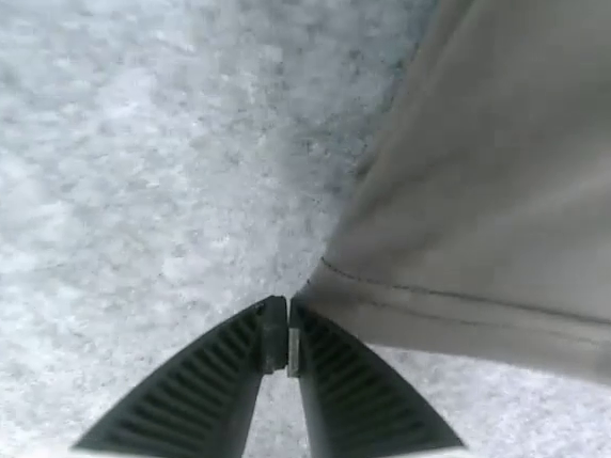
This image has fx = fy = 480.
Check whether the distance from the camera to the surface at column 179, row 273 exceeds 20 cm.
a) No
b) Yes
a) No
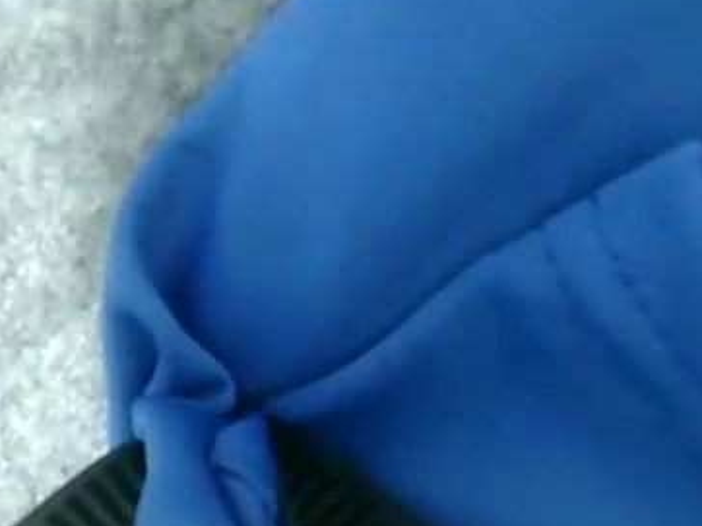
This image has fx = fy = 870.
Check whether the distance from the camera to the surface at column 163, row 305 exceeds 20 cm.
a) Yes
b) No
b) No
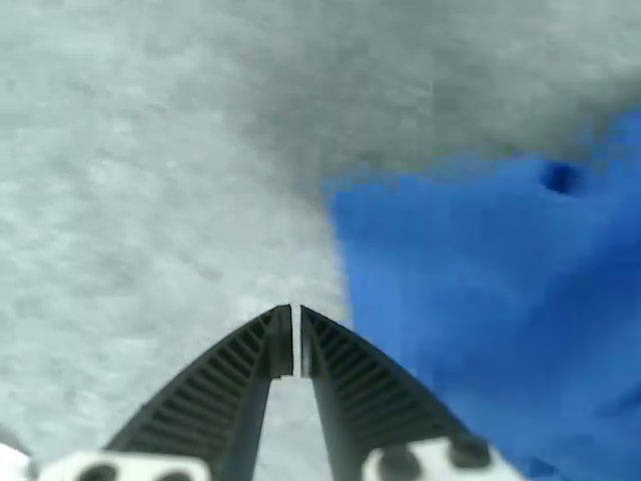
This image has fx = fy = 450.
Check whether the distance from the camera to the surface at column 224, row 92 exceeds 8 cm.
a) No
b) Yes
b) Yes
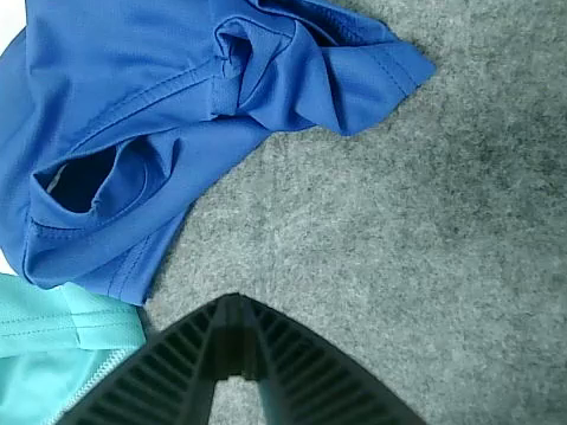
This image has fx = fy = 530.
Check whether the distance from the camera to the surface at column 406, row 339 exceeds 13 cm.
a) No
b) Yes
b) Yes
